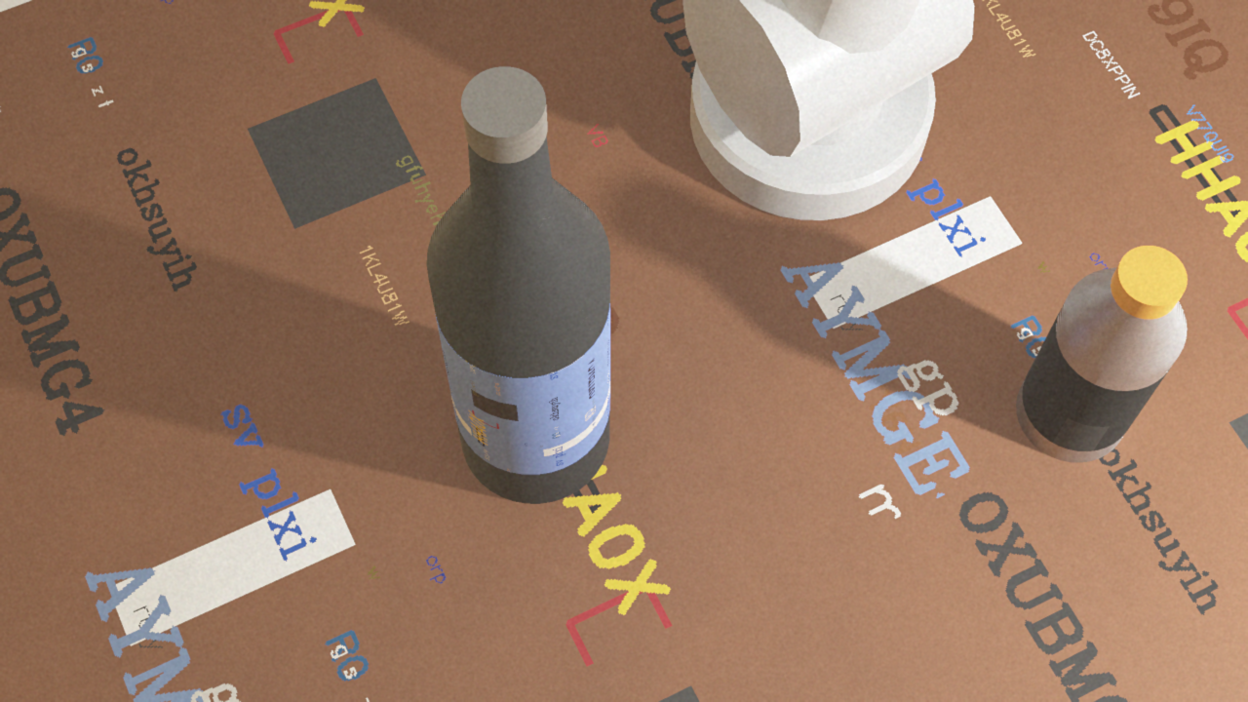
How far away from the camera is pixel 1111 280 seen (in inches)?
30.33

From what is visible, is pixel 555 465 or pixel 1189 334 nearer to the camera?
pixel 555 465

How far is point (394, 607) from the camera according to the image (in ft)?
2.77

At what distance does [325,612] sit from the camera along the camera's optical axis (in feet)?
2.77

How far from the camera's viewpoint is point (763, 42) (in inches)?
32.65

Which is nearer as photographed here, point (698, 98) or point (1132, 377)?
point (1132, 377)

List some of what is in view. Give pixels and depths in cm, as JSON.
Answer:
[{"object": "bottle", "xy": [1105, 356], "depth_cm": 78.4}]

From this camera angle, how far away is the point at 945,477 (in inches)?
34.50

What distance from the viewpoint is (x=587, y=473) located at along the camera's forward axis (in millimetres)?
861

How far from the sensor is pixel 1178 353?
791 millimetres

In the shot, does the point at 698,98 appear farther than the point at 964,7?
Yes

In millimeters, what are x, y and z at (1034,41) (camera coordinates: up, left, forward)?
(177, -235, 993)

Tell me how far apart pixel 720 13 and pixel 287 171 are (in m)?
0.26

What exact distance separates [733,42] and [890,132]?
0.12 m

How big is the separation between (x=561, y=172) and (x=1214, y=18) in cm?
39.0

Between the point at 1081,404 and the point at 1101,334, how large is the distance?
5.3 cm

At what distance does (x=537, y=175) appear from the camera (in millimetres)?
639

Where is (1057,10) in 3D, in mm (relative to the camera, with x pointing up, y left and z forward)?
(197, -250, 1002)
